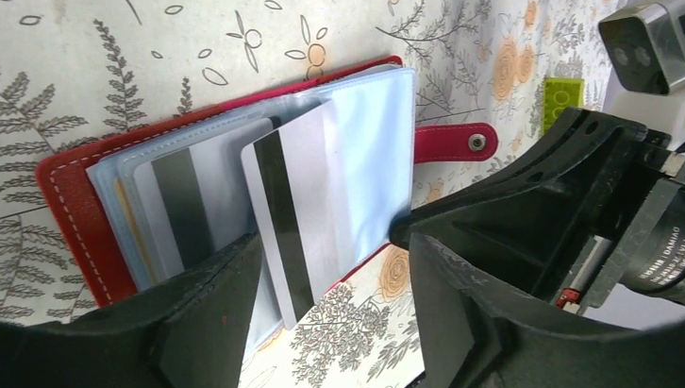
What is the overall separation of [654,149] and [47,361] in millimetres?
216

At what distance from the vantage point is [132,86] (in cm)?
11.9

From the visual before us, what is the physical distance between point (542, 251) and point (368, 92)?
4.59 inches

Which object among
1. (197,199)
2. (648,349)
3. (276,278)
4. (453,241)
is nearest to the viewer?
(648,349)

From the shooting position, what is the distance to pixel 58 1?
10.1 cm

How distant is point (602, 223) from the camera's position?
7.56 inches

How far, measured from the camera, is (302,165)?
0.156 metres

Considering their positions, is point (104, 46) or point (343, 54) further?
point (343, 54)

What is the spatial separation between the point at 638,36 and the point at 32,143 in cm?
25.0

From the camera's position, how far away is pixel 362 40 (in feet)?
0.609

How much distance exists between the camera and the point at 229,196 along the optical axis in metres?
0.138

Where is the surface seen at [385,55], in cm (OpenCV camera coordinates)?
(2.1, -6.9, 20.0)

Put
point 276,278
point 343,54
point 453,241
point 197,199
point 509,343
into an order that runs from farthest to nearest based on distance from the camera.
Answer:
point 453,241
point 343,54
point 276,278
point 197,199
point 509,343

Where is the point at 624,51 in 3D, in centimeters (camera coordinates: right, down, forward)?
(14.9, -7.6, 21.3)

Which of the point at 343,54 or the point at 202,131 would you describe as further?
the point at 343,54

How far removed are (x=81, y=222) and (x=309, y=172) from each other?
0.078 m

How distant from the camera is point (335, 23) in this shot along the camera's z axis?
0.171 metres

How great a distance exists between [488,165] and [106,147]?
0.279m

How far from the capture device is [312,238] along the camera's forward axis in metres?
0.173

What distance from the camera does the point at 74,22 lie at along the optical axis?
0.344ft

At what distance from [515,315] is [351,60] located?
0.140m

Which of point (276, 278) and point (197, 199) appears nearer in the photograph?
point (197, 199)

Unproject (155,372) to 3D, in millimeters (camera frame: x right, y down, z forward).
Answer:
(-31, 30, 67)
